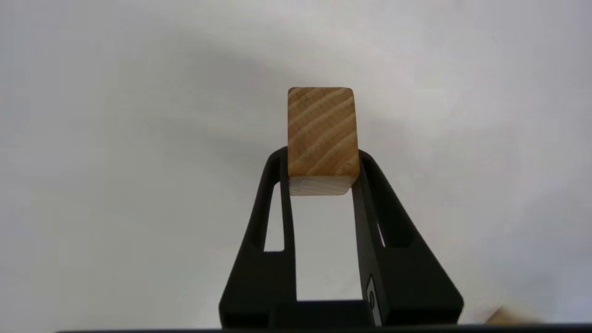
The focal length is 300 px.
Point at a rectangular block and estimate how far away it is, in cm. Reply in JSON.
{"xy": [323, 156], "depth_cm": 11.0}
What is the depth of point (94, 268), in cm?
25.6
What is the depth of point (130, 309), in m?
0.28
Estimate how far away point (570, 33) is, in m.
0.20
